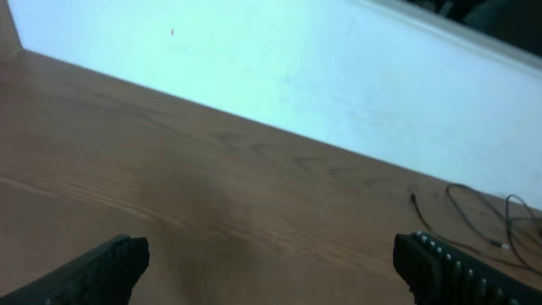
depth from camera for the spot at pixel <524, 239>
A. 25 centimetres
B. 14 centimetres
C. 44 centimetres
D. 77 centimetres
D
Compare the depth of the spot at pixel <19, 36> and the spot at pixel <500, 216>; which is closer to the camera?
A. the spot at pixel <500, 216>
B. the spot at pixel <19, 36>
B
Please tell me whether the spot at pixel <419, 216> or the spot at pixel <207, 168> is farther from the camera.
A. the spot at pixel <207, 168>
B. the spot at pixel <419, 216>
B
Give the depth of the spot at pixel <444, 93> relative to the camera.
A. 115 centimetres
B. 202 centimetres
C. 355 centimetres
D. 65 centimetres
D
